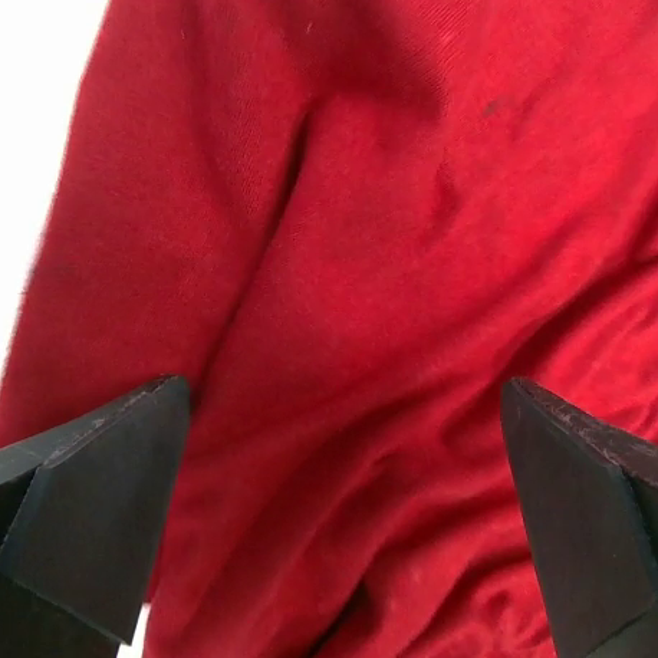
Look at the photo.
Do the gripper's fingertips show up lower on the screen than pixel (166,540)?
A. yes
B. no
B
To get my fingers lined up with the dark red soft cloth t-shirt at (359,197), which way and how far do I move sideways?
0.4 cm to the right
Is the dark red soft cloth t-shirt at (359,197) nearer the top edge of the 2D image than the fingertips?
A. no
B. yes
B
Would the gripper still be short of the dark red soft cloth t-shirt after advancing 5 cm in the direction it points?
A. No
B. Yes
A
